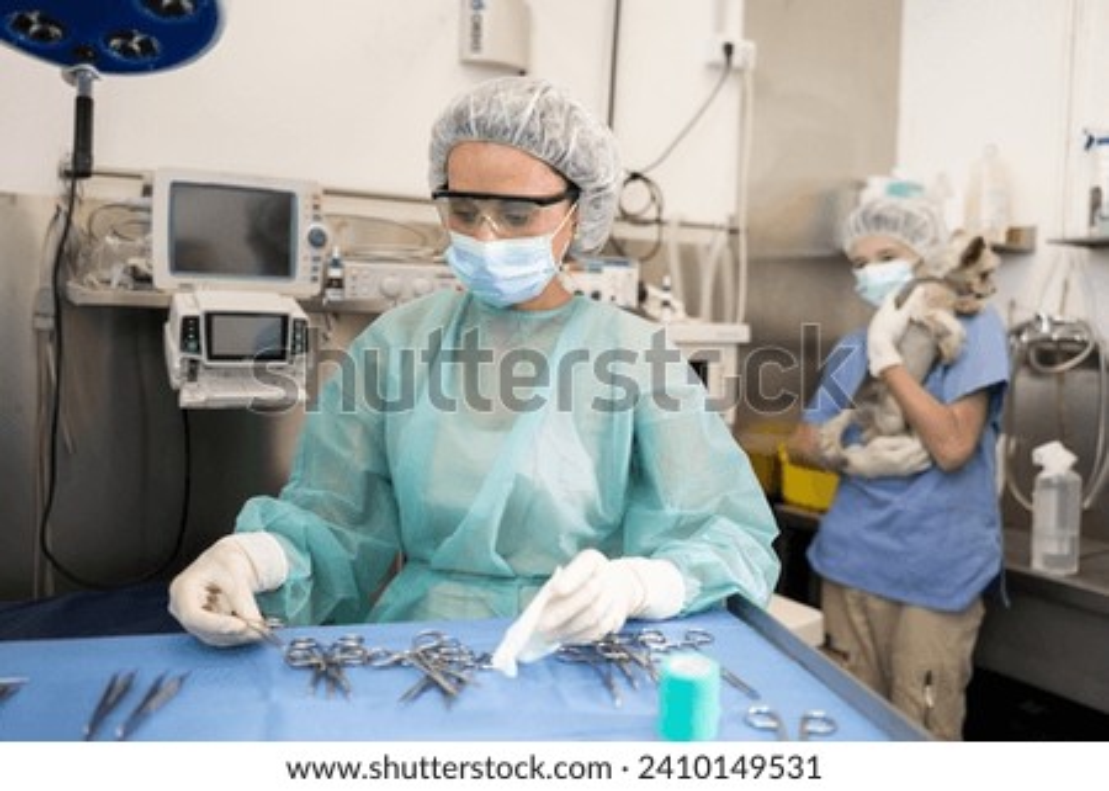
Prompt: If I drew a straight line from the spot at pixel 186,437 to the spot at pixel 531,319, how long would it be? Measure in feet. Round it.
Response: 4 ft

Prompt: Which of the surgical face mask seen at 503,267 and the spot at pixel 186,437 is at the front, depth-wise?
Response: the surgical face mask seen at 503,267

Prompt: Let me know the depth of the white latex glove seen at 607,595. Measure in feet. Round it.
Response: 5 ft

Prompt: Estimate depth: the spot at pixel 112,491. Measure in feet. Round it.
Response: 9 ft

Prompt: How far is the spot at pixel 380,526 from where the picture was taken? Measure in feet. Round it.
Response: 6 ft

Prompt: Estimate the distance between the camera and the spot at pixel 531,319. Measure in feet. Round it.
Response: 7 ft

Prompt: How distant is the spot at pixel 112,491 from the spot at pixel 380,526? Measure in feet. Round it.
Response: 3 ft

